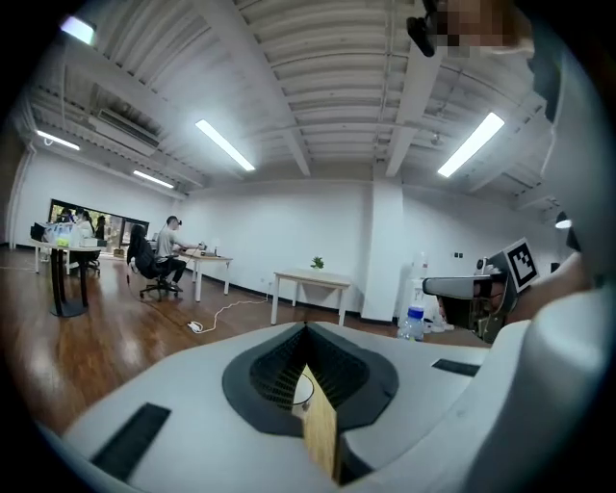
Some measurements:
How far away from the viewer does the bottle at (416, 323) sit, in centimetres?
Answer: 26.7cm
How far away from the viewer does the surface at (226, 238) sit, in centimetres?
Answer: 312.3cm
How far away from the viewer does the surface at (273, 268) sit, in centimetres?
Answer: 275.6cm
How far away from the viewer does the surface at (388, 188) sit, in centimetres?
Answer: 216.0cm
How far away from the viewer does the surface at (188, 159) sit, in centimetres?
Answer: 257.5cm
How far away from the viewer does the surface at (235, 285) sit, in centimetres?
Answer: 296.1cm
